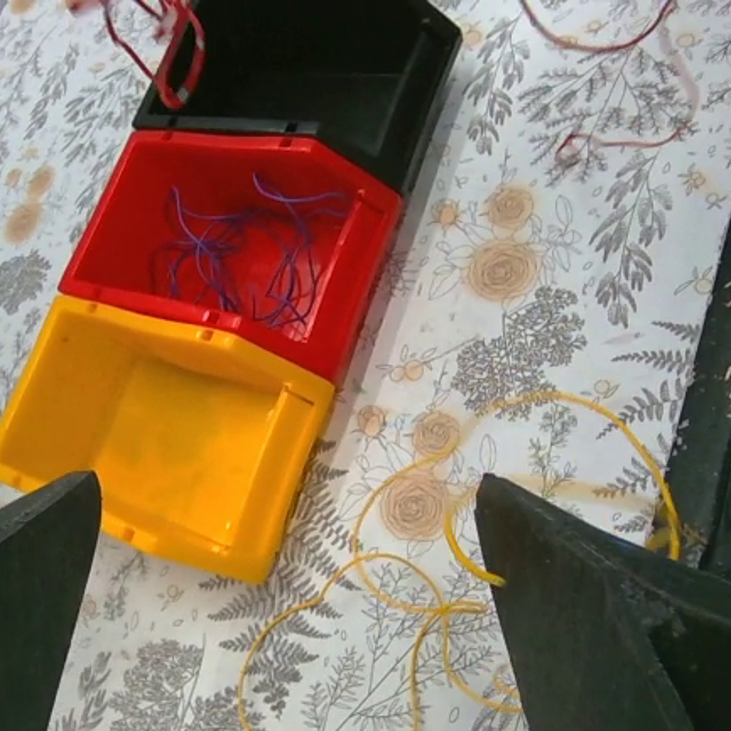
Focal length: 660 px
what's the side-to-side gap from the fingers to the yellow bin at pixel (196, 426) left: 0.06m
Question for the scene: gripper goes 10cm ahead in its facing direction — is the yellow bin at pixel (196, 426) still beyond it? yes
